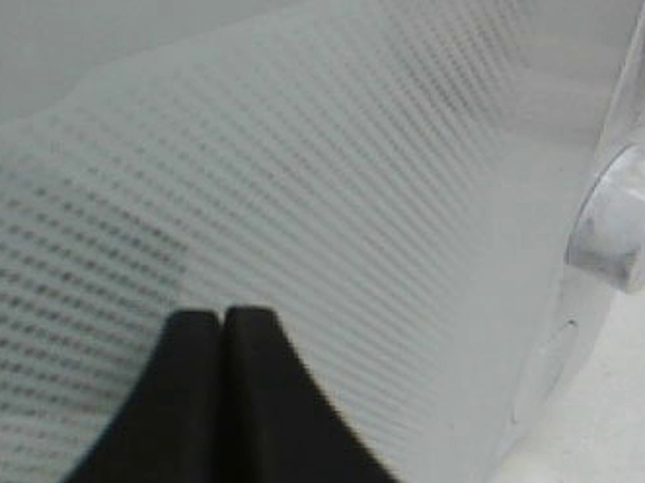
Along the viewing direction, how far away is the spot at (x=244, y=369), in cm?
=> 10.1 centimeters.
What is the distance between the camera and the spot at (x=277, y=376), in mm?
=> 100 millimeters.
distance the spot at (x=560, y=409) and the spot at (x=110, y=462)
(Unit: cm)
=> 29.9 centimeters.
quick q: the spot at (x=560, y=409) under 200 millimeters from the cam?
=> No.
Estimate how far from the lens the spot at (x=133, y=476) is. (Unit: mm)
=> 82 millimeters.
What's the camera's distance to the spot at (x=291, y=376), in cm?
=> 10.1 centimeters.
